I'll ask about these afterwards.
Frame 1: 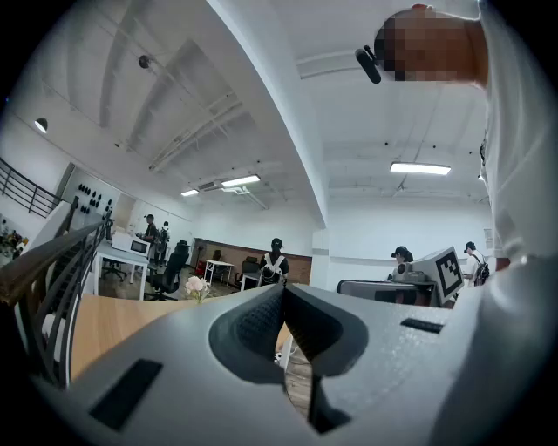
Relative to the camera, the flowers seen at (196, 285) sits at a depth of 0.60 m.
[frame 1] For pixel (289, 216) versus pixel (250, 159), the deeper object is pixel (289, 216).
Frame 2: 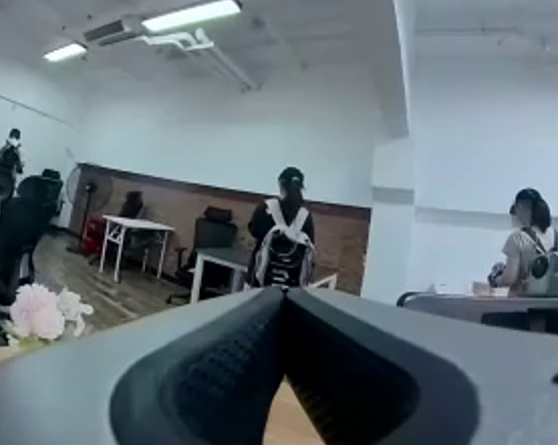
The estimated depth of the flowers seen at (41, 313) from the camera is 0.38 m.
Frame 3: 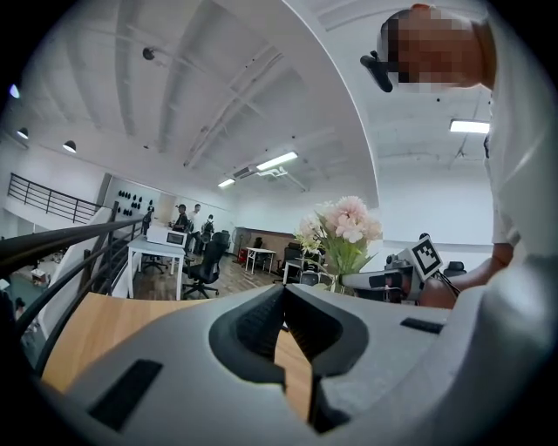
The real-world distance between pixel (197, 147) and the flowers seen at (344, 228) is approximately 4.49 m.
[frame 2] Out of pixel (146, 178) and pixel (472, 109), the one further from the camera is pixel (146, 178).
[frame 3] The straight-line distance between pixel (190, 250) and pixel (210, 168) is 3.32 m.
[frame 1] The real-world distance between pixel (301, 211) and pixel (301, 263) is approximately 1.49 m.
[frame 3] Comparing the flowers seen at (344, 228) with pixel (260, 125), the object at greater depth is pixel (260, 125).
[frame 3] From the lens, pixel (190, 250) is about 4.53 m away.
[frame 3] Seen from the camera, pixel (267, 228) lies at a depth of 4.52 m.
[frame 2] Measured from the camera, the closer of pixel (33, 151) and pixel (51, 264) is pixel (51, 264).
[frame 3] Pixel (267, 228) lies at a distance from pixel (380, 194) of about 3.45 m.
